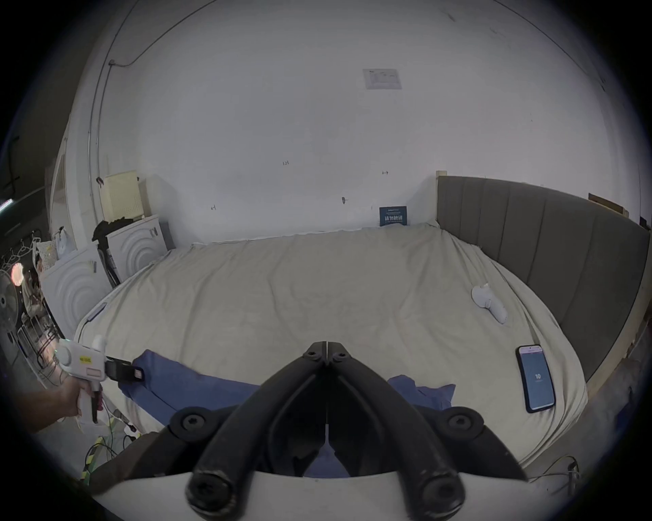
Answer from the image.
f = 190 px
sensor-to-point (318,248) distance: 35 in.
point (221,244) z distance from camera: 48 in.
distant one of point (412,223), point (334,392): Point (412,223).
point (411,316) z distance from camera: 16 in.
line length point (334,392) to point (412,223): 50 in.
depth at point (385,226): 45 in.
